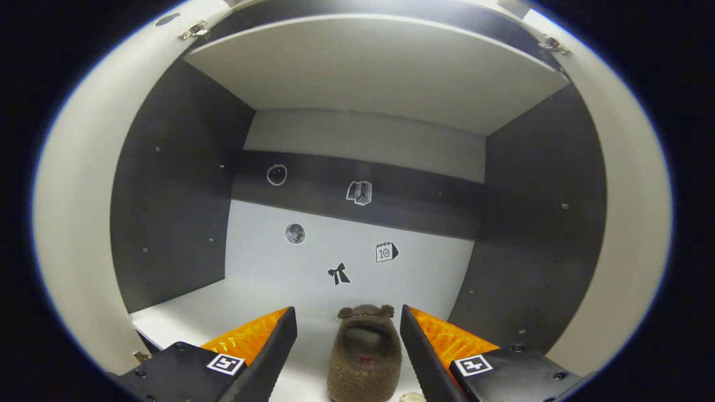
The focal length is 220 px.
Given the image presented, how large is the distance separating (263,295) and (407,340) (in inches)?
14.63

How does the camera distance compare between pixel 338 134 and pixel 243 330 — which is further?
pixel 338 134

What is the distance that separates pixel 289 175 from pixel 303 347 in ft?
1.138

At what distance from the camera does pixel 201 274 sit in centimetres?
31.7

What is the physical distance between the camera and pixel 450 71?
8.40 inches

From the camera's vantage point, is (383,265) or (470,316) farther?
(383,265)

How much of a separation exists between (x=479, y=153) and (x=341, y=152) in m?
0.278

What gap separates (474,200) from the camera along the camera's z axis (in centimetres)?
37.1

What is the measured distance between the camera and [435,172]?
38.3cm

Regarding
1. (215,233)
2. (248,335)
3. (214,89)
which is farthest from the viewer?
(215,233)

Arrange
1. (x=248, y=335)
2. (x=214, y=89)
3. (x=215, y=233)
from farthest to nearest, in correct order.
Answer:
(x=215, y=233), (x=214, y=89), (x=248, y=335)

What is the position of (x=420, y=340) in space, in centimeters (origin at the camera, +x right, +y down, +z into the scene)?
(3.8, 9.1, 9.6)

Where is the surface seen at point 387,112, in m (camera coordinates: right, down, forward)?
(0.059, -0.196, 0.381)

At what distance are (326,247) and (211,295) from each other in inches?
10.32

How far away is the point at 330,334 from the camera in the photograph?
11.69 inches

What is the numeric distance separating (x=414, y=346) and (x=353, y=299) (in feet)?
0.985

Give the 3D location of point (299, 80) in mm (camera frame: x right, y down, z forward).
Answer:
(-91, -228, 293)

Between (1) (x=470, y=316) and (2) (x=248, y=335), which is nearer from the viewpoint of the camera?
(2) (x=248, y=335)

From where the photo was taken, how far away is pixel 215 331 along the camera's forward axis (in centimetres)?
20.9

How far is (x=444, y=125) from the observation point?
1.263 feet

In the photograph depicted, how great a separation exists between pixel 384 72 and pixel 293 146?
0.793 ft

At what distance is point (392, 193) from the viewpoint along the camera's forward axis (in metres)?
0.387

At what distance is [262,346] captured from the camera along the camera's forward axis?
0.263 feet
